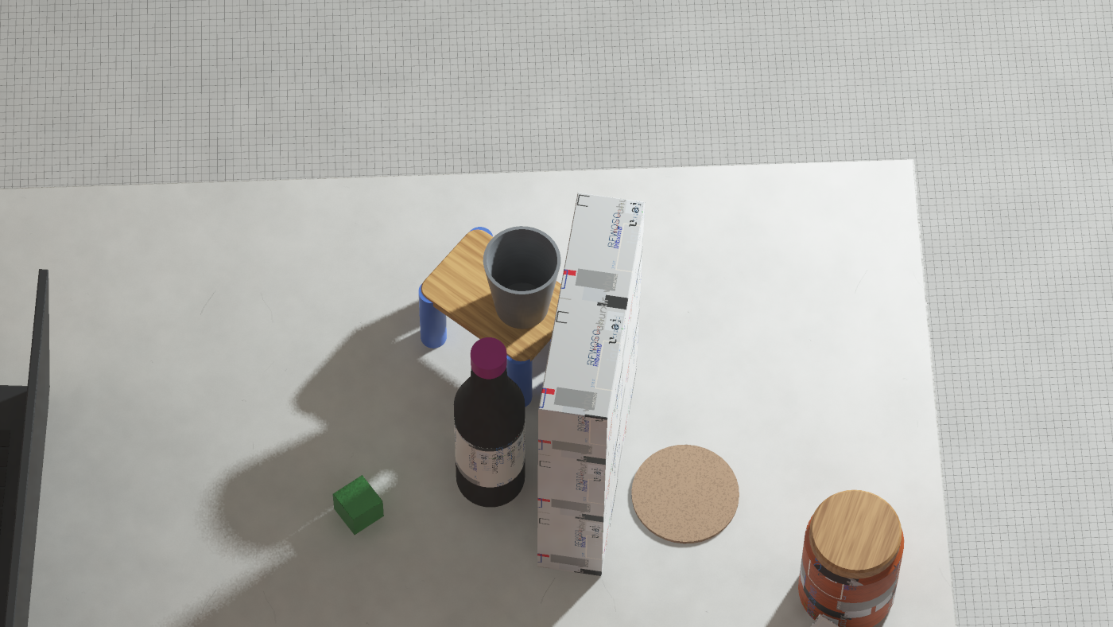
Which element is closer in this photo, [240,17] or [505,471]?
[505,471]

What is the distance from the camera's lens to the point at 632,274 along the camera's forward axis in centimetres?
349.7

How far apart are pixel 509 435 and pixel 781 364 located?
303 mm

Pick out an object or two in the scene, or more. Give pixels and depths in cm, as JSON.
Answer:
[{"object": "box", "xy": [589, 383], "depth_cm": 344.9}, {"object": "bottle", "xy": [490, 429], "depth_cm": 360.3}]

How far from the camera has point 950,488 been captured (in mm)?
4531

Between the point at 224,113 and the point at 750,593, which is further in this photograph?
the point at 224,113

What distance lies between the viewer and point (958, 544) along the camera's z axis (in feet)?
14.77

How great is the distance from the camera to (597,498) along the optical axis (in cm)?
356.5

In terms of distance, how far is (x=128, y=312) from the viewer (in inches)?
150.31

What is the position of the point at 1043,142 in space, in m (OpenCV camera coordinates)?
(0.535, -0.188, 4.730)

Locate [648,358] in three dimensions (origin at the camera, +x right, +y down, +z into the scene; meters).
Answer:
(0.081, 0.040, 3.800)

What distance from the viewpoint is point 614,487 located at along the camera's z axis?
371.0 cm

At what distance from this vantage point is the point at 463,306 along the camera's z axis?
3.73 m

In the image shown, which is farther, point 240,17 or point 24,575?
point 240,17

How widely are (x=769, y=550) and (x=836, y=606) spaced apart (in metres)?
0.11

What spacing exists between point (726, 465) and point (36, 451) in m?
0.60

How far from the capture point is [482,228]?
376.4 cm

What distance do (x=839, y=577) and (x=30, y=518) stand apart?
2.213ft
